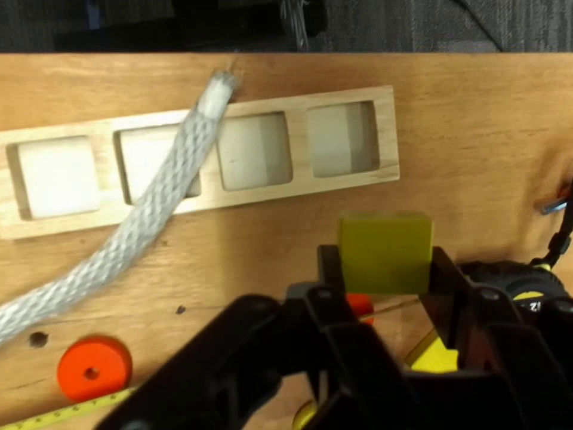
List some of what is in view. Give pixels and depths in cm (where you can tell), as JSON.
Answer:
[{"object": "rope", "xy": [125, 242]}, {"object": "board", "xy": [211, 180], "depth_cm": 23.7}]

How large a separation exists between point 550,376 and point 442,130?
0.205 metres

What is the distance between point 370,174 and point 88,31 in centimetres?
98.1

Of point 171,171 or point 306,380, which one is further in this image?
point 306,380

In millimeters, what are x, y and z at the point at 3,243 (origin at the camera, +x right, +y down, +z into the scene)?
(-150, 15, 239)

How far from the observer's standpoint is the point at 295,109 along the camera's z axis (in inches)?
9.40

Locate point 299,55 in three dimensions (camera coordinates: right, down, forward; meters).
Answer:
(0.007, -0.090, 0.248)

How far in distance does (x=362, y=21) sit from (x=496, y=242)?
3.292 ft

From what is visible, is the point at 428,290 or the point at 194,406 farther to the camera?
the point at 428,290

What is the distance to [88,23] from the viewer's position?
3.409 ft

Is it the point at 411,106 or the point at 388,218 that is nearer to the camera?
the point at 388,218

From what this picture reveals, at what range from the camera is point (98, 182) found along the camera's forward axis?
9.09 inches

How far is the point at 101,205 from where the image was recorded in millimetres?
232

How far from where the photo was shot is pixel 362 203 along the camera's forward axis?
26.5 centimetres

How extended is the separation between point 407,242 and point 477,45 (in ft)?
4.084

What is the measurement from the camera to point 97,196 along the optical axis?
0.780 feet

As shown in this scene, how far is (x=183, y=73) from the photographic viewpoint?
0.790 ft

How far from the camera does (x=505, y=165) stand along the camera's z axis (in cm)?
27.5
